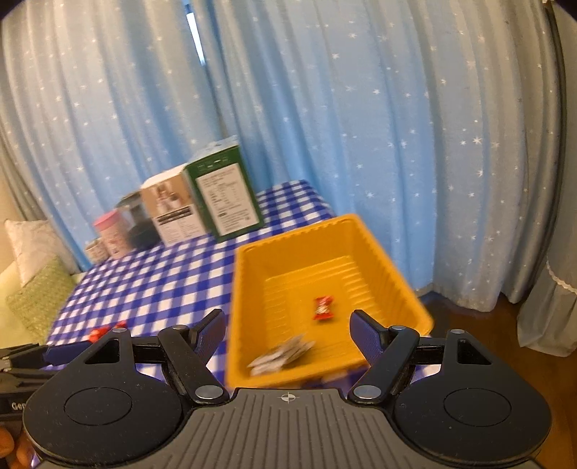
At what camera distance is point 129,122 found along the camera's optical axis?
800 millimetres

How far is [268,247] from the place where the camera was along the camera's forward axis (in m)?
0.454

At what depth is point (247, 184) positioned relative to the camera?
574mm

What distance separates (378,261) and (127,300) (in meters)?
0.527

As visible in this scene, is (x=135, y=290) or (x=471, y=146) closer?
(x=135, y=290)

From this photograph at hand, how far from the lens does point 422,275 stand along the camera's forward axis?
111.1cm

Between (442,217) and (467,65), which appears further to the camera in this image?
(442,217)

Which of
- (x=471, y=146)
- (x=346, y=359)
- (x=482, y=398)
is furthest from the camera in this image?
(x=471, y=146)

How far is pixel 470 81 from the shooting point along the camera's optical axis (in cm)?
56.5

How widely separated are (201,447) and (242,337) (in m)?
0.275

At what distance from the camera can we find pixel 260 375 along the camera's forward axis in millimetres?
255

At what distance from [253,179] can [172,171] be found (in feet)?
0.926

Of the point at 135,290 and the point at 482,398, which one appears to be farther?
the point at 135,290

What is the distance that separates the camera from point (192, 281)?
523mm

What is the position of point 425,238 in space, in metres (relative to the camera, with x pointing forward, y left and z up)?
(0.998, -0.561, 0.046)

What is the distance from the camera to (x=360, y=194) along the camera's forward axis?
0.899m

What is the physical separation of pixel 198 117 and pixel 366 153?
537mm

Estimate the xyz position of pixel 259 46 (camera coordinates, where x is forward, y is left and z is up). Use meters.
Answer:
(0.652, 0.083, 0.616)

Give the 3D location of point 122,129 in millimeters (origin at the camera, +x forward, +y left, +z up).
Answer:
(811, 618, 452)

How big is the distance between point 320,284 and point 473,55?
82.9cm

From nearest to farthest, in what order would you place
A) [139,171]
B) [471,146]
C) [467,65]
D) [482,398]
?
[482,398] → [467,65] → [471,146] → [139,171]

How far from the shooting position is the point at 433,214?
3.059 feet

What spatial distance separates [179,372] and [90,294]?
0.752 m
